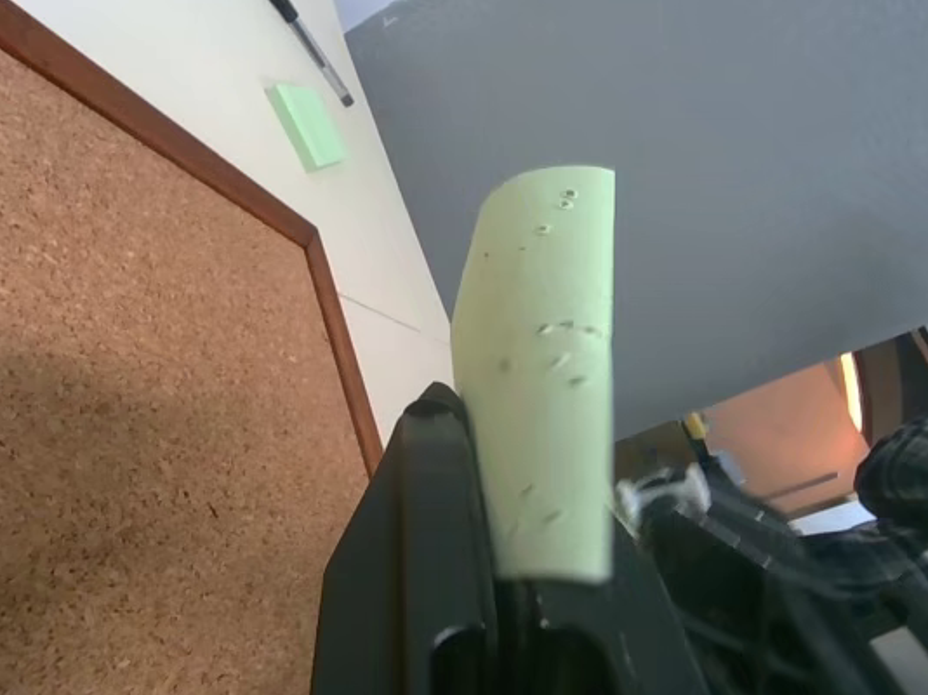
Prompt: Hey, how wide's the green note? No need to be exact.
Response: 2 cm

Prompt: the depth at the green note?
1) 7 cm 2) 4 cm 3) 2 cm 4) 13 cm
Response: 1) 7 cm

